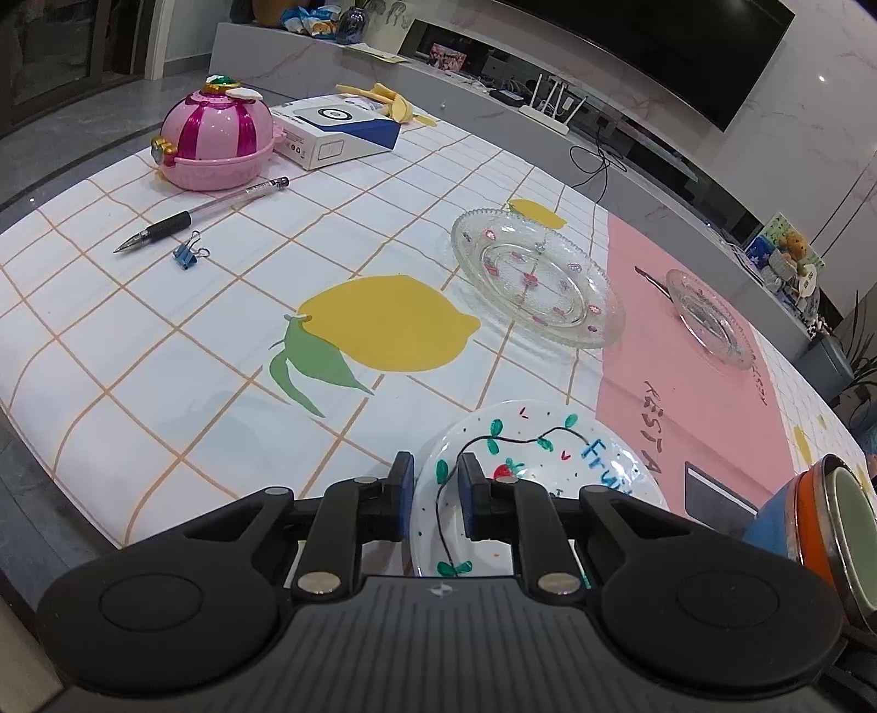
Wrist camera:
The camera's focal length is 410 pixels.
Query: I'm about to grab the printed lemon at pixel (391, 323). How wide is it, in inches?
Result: Around 3.0 in.
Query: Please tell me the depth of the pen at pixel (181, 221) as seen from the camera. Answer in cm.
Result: Around 19.8 cm.
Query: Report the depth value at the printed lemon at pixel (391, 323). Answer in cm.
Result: Around 21.7 cm.
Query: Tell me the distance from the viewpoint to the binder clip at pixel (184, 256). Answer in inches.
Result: Around 7.3 in.
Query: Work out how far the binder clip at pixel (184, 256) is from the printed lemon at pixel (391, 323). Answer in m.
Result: Around 0.122 m.
